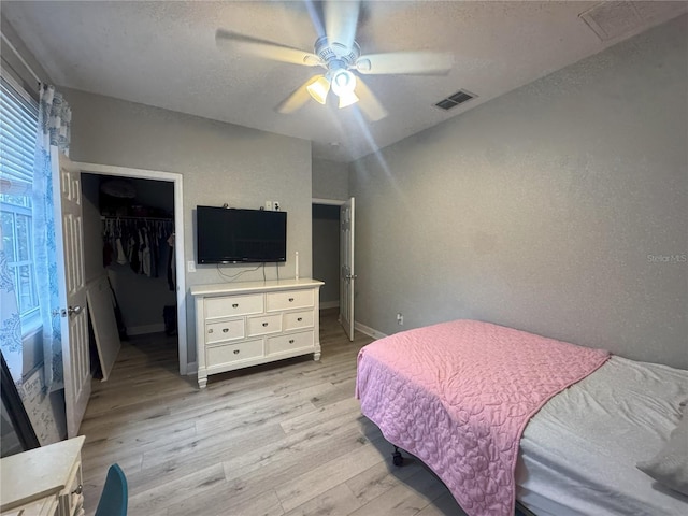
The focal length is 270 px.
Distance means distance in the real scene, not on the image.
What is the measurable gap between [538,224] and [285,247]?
8.14 feet

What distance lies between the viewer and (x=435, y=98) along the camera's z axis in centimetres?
241

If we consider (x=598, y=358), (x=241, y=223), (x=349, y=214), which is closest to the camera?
(x=598, y=358)

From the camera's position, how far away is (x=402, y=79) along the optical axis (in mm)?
2104

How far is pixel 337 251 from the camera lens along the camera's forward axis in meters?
5.74

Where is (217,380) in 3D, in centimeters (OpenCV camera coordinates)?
(-124, 120, 269)

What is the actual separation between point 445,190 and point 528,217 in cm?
86

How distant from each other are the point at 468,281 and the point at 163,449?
2.78 m

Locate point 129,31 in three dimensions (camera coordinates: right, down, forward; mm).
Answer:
(-1283, -1353, 1638)

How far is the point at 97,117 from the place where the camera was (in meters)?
2.36

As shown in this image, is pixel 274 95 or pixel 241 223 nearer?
pixel 274 95

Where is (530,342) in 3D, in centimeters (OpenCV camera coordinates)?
(136, 61, 199)

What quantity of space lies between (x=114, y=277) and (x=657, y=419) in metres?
5.43

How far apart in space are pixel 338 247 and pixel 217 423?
4.02m

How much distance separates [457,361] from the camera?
1.69 m

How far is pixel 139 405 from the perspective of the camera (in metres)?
2.27

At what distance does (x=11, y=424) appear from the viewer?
1.25 m

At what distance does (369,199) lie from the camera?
3.93m

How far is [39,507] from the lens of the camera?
746mm

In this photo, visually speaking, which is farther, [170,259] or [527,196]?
[170,259]

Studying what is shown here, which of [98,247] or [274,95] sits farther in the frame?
[98,247]

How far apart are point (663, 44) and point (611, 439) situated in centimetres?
219

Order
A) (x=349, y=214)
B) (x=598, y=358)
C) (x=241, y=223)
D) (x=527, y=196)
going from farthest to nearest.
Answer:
(x=349, y=214)
(x=241, y=223)
(x=527, y=196)
(x=598, y=358)
